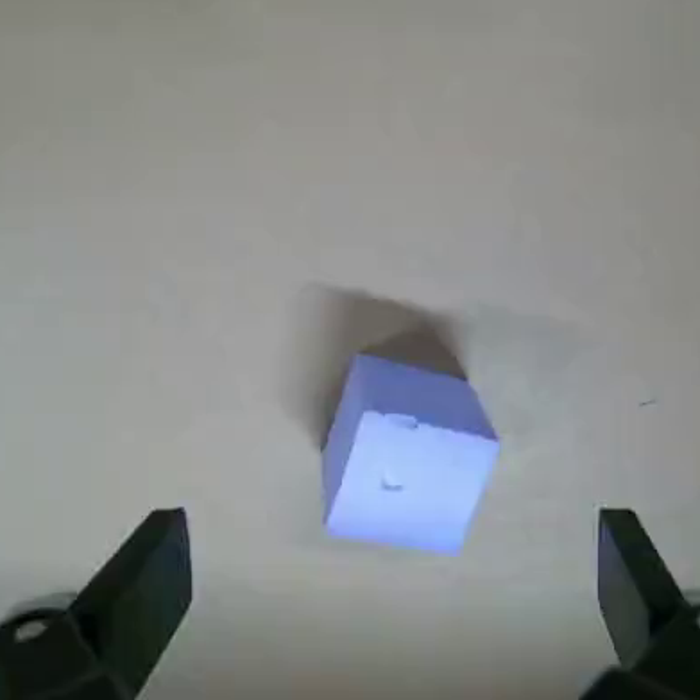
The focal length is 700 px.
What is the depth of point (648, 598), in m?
0.106
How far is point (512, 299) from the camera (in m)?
0.334
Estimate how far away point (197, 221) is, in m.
0.299
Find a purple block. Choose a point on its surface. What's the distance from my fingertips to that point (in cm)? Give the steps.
Where the fingertips would meet: pixel (399, 516), depth ≈ 15.6 cm
Purple block: pixel (409, 455), depth ≈ 28.1 cm
Forward = object depth − fingertip depth = 28.1 − 15.6 = 12.5 cm
Right of the fingertips ≈ -0.3 cm
Down from the fingertips ≈ 1.9 cm
Total distance = √(forward² + right² + down²) = √(12.5² + (-0.3)² + 1.9²) = 12.6 cm
